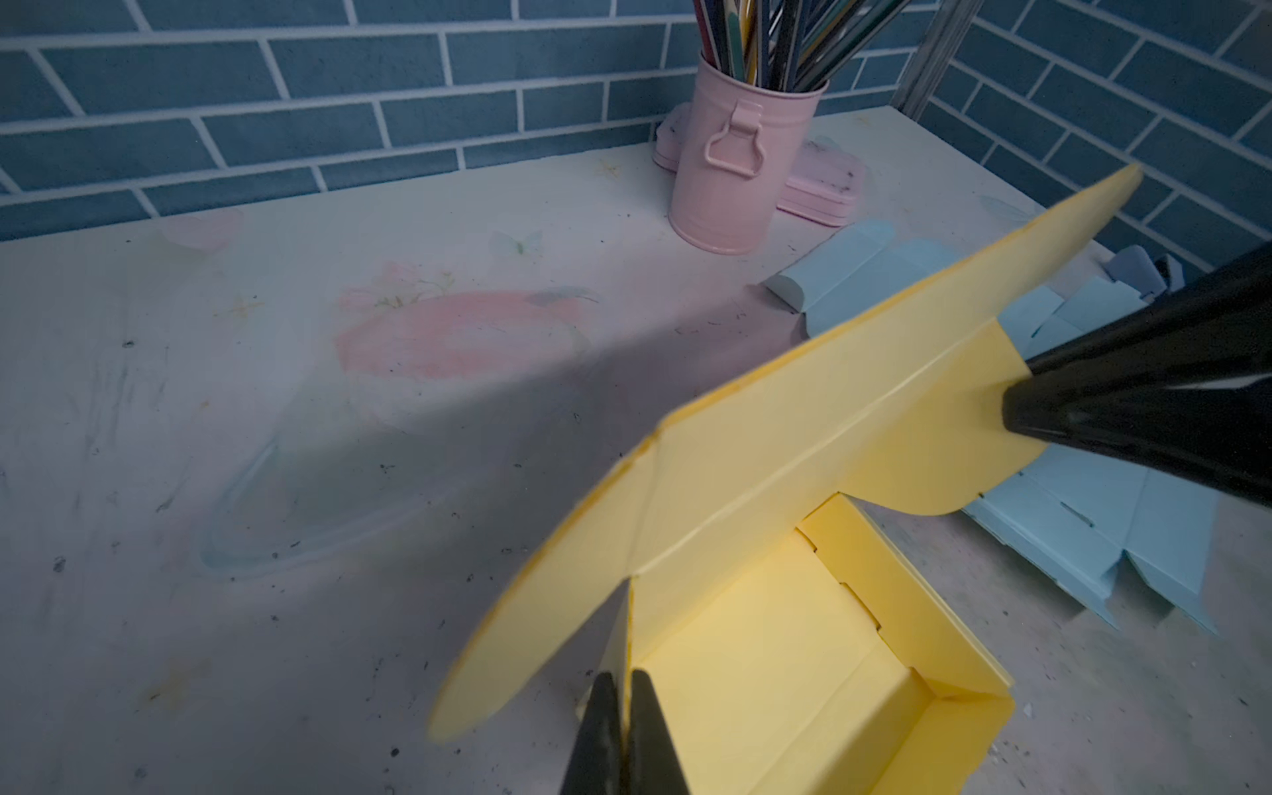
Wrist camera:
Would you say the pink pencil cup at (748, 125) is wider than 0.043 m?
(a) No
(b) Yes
(b) Yes

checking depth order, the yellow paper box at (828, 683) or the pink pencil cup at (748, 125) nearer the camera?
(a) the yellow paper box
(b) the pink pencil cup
(a) the yellow paper box

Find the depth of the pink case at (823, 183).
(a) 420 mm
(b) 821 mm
(a) 420 mm

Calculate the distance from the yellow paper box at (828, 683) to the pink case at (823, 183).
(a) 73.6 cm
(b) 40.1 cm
(b) 40.1 cm

